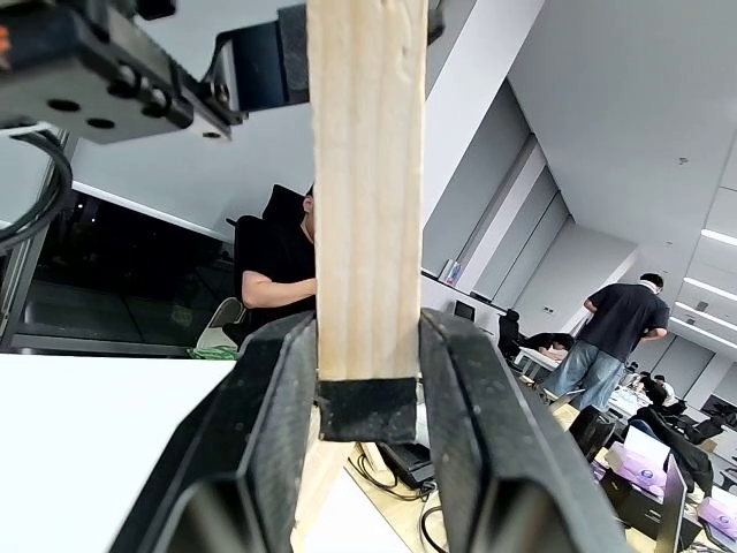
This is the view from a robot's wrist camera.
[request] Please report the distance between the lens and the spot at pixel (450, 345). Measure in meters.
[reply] I'd estimate 0.074 meters.
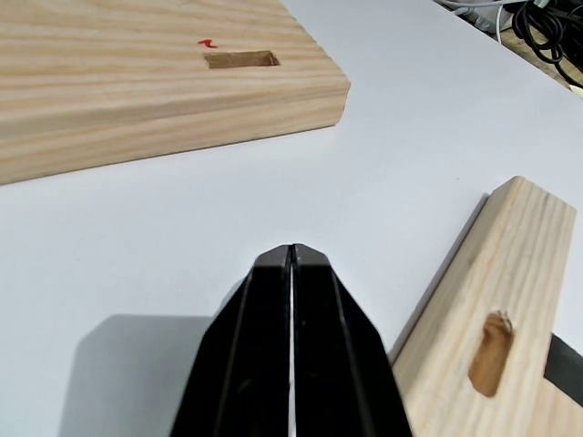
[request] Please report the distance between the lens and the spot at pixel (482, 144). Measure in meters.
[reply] I'd estimate 0.189 meters.
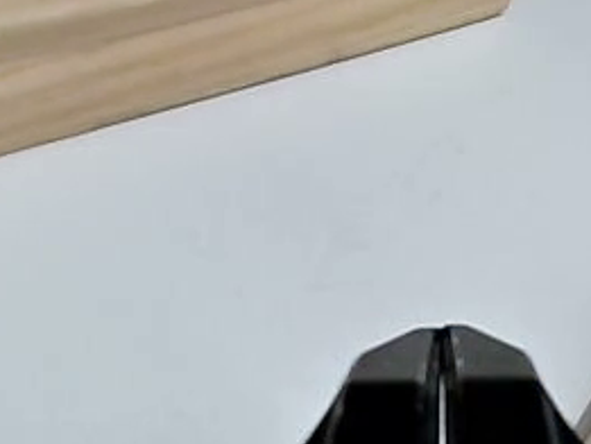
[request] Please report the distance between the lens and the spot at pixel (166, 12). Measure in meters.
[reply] I'd estimate 0.143 meters.
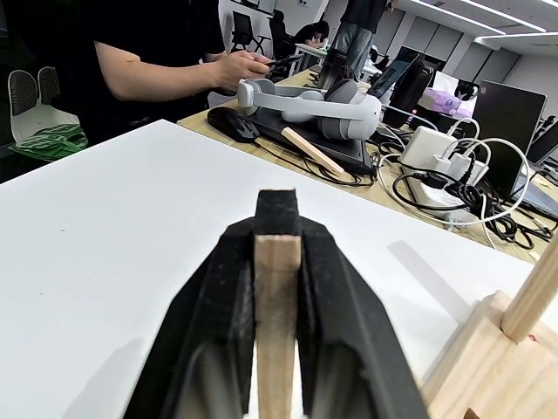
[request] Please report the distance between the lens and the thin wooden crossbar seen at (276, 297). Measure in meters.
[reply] I'd estimate 0.070 meters.
